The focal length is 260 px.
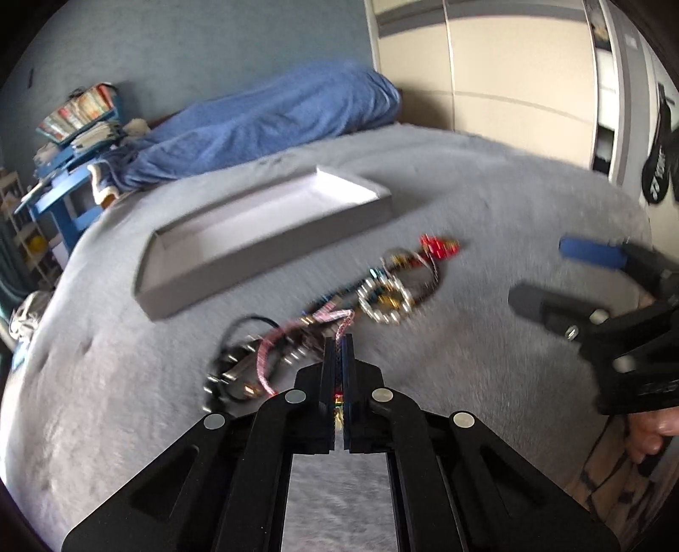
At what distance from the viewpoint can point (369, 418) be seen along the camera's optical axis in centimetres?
7.3

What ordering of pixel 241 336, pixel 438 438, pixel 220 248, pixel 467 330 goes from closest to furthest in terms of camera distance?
pixel 438 438
pixel 467 330
pixel 241 336
pixel 220 248

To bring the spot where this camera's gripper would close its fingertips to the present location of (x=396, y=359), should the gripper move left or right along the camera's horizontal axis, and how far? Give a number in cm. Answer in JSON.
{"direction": "right", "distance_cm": 3.5}

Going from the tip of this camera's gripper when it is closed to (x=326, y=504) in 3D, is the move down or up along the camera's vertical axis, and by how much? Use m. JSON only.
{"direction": "down", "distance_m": 0.070}

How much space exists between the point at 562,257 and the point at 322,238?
0.261m

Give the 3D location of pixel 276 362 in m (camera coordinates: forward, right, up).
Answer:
(0.164, -0.042, -0.054)

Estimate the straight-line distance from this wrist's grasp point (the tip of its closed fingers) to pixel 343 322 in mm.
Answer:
52

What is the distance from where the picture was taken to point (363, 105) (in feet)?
2.921

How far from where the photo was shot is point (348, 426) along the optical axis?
0.229 ft

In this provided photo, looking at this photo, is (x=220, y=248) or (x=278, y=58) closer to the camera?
(x=220, y=248)

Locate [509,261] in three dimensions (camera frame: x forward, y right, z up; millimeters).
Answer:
(210, 161, 18)

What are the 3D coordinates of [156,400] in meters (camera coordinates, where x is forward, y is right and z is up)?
(0.143, -0.134, -0.088)

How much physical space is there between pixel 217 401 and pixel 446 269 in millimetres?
206

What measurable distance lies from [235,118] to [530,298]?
1.188 metres

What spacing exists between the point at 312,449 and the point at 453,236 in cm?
25.1

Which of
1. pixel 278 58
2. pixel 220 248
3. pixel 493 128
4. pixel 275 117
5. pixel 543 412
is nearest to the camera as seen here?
pixel 543 412

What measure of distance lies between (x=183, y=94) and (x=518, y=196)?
1.883 m

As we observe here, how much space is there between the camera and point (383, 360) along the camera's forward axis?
0.155 meters

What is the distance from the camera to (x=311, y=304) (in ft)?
0.657

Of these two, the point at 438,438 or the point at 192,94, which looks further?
the point at 192,94

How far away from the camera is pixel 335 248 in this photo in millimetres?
266

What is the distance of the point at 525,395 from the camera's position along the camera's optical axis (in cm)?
11.4

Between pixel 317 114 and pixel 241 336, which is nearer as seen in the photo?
pixel 241 336

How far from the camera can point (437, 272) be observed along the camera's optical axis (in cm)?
21.3

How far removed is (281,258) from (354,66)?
1213 mm

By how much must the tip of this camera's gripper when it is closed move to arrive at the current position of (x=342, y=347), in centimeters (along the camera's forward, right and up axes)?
(-2.2, 0.1, 0.7)

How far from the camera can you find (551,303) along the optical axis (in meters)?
0.084
